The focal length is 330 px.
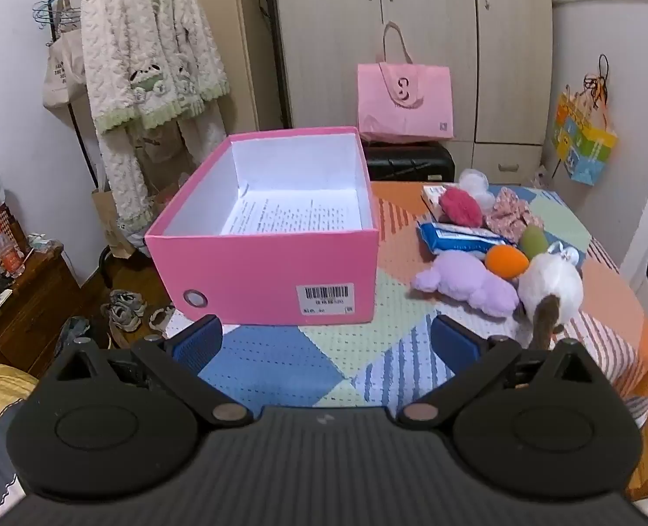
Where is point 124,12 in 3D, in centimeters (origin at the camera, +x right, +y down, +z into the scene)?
(-57.4, -70.1, 58.0)

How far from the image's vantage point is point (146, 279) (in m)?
1.415

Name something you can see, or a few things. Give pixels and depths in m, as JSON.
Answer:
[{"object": "purple plush", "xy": [468, 284], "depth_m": 0.297}, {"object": "patchwork cloth", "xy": [275, 365], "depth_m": 0.281}, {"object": "white plush", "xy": [550, 284], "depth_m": 0.244}, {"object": "open pink box", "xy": [263, 251], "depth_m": 0.259}, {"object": "orange ball", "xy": [505, 260], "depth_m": 0.309}]

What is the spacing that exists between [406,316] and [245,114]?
1182mm

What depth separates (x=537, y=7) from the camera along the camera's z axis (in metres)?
0.721

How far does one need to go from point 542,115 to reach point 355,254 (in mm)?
1288

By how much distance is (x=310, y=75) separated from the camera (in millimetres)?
1006

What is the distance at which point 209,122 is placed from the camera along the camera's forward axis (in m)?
1.154

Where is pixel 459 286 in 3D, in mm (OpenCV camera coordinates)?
(132, 25, 299)

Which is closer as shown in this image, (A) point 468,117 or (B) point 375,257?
(B) point 375,257

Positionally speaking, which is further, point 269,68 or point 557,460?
point 269,68

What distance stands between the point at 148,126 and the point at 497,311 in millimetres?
980

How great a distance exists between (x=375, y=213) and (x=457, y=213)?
172 mm

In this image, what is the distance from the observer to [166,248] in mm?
262

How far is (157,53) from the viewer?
74.2 centimetres

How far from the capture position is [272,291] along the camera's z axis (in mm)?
288

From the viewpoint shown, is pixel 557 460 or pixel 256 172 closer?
pixel 557 460

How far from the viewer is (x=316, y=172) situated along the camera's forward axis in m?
0.510
